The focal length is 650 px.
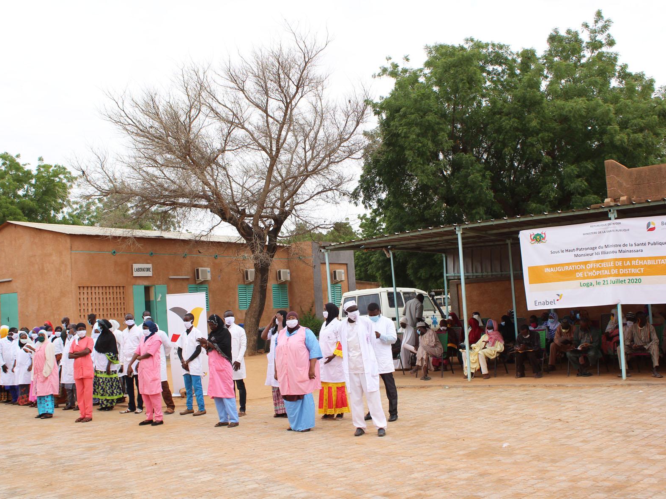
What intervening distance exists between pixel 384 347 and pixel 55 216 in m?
34.4

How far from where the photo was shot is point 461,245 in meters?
12.9

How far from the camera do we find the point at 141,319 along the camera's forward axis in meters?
21.5

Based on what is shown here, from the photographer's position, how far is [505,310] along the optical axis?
18301 mm

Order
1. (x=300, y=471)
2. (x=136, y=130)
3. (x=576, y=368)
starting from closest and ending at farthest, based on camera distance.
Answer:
(x=300, y=471), (x=576, y=368), (x=136, y=130)

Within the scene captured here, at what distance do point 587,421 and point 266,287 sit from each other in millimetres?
17425

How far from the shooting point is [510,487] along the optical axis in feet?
18.1

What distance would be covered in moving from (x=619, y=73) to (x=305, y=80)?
42.2 ft

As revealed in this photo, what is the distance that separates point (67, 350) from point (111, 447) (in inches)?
180

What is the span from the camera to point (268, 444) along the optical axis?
319 inches

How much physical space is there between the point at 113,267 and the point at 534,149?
1439 centimetres

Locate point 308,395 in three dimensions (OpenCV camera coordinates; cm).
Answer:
(-34, 203, 902)

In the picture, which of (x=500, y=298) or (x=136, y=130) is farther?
(x=136, y=130)

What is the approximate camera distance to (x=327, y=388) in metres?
9.59

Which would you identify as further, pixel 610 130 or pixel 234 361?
pixel 610 130

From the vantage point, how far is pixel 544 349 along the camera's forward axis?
13231mm

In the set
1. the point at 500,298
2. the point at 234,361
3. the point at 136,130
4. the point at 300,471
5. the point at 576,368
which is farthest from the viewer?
the point at 136,130

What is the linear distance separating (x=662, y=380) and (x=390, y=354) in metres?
5.01

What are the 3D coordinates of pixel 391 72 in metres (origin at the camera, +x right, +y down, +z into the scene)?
(2.33, -7.06, 25.88)

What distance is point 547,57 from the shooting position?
26025mm

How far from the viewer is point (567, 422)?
26.8ft

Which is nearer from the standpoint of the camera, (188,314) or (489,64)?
(188,314)

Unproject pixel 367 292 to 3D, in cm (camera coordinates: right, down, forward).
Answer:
(90, 113, 1704)
